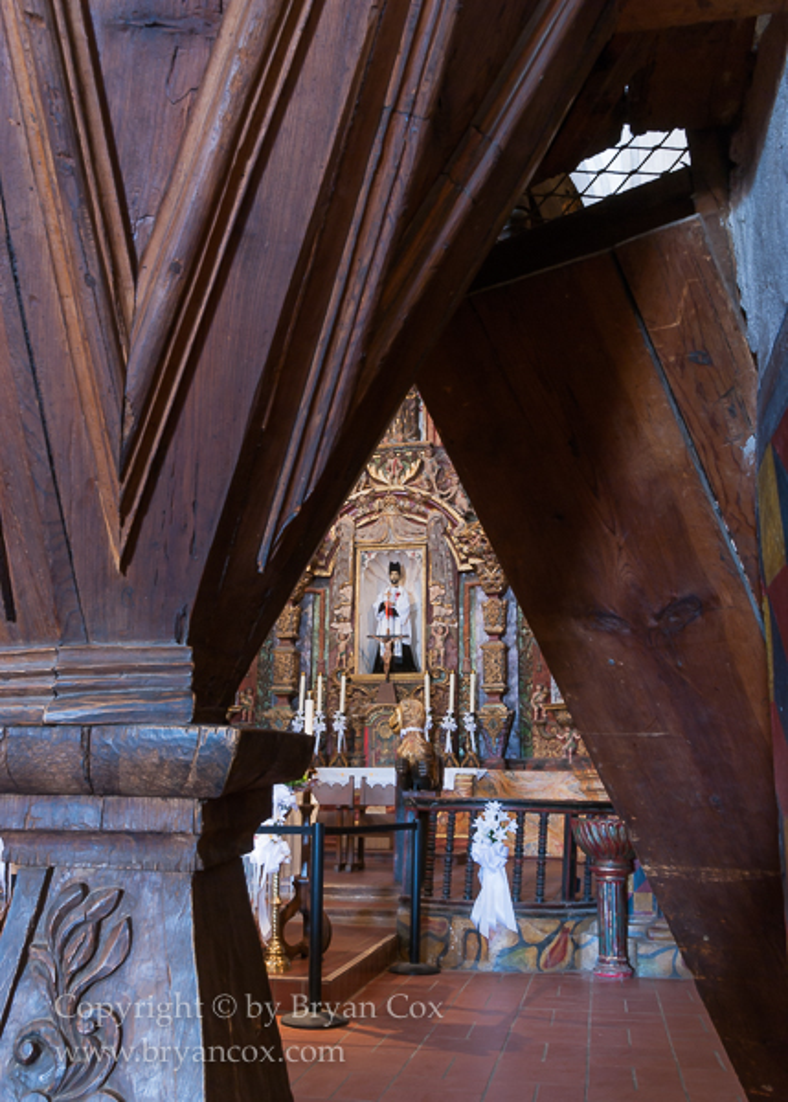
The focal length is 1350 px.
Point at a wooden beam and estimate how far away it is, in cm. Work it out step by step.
Pixel: (700, 366)
Opposite edges: (664, 230), (755, 597)
Apparent size = sqrt((755 - 664)^2 + (597 - 230)^2) = 378 px
Physical size: about 113.7 cm
Depth = focal length * physical size / apparent size = 1350 * 113.7 / 378 = 406.1 cm
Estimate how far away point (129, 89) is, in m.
3.500
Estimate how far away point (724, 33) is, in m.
3.956
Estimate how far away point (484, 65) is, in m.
3.537
